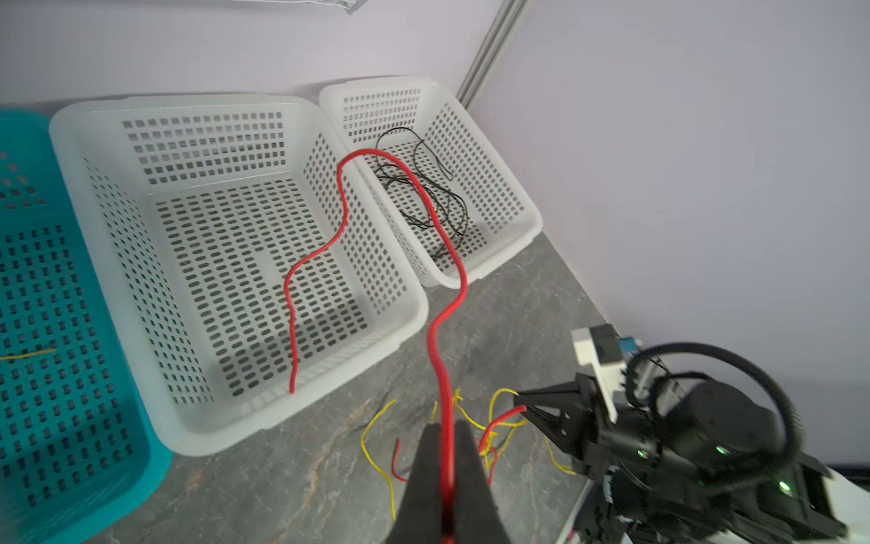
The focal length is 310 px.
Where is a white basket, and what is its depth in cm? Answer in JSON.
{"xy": [204, 189], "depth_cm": 41.6}
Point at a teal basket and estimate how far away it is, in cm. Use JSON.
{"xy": [86, 459], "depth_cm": 27.9}
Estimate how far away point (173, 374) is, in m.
0.27
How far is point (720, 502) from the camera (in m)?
0.30
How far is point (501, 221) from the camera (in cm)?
59.0
